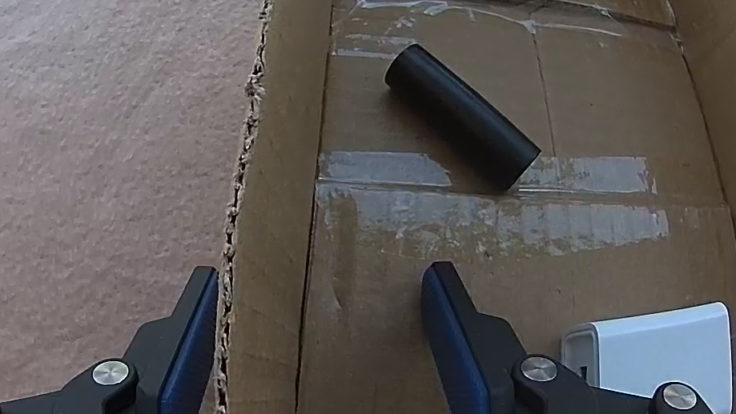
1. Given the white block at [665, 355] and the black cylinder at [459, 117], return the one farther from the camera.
the black cylinder
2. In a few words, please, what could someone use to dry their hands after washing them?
A clean towel
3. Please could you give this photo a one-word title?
Unpacking
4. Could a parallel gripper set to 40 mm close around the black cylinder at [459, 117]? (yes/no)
yes
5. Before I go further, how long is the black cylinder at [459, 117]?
52 mm
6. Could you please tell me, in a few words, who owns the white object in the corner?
The photo can't show that.
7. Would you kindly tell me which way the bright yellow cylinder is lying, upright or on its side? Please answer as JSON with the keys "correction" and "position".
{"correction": "The cylinder is black, not bright yellow", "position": "on its side"}
